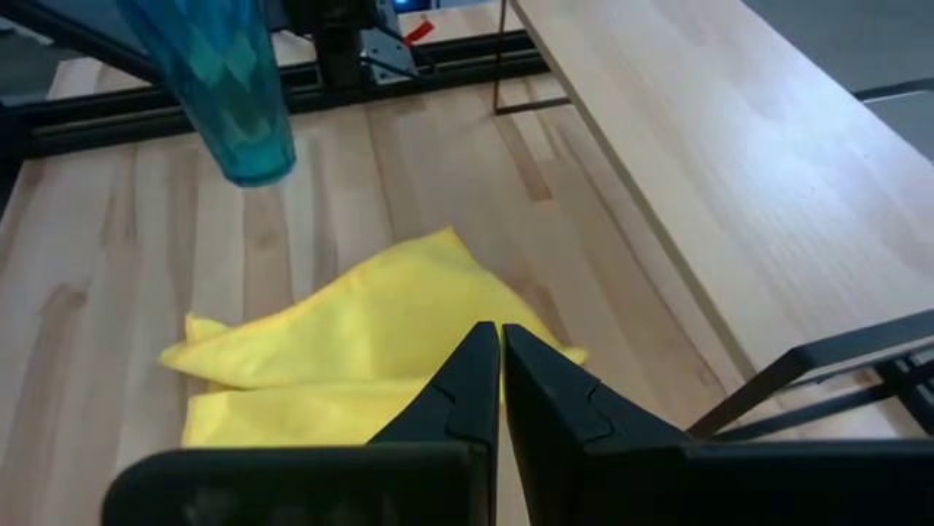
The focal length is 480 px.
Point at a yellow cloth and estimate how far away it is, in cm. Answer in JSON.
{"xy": [345, 345], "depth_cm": 37.9}
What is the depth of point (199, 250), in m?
0.444
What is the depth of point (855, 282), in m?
0.255
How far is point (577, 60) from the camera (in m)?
0.371
